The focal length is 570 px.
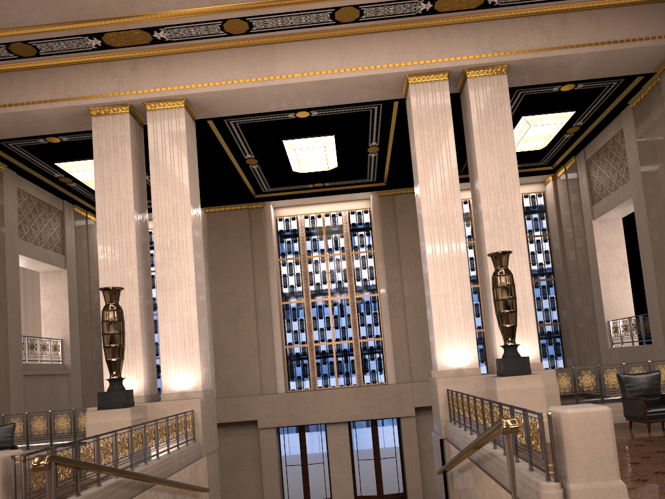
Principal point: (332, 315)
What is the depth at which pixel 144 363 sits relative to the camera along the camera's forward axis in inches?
397

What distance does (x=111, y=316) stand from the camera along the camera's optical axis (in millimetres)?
8628

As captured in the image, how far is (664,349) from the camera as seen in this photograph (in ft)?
38.3

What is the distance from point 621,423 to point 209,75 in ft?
30.2

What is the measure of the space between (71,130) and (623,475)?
36.4 feet

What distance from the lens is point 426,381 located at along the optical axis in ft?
53.6

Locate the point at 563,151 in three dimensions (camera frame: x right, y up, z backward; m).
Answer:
(6.14, 4.36, -15.22)

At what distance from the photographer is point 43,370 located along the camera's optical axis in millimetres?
13906

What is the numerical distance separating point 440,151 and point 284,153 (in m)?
4.91

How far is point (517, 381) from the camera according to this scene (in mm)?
8084

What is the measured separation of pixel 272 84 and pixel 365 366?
30.1 feet

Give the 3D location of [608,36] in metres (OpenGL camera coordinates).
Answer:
(4.80, 4.83, -9.93)

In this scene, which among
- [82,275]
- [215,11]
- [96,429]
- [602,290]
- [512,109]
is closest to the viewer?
[96,429]

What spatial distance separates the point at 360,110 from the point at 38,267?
9.03 metres

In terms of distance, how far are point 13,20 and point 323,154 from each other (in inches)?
259

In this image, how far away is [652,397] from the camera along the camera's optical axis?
8.55m

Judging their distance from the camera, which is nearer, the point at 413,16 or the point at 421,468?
the point at 413,16

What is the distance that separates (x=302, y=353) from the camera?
678 inches

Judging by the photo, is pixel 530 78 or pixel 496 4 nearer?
pixel 496 4

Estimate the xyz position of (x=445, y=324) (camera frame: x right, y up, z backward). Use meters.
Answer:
(1.93, -0.16, -9.79)

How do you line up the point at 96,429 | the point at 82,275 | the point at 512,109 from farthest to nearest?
the point at 82,275, the point at 512,109, the point at 96,429

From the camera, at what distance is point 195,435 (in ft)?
31.3
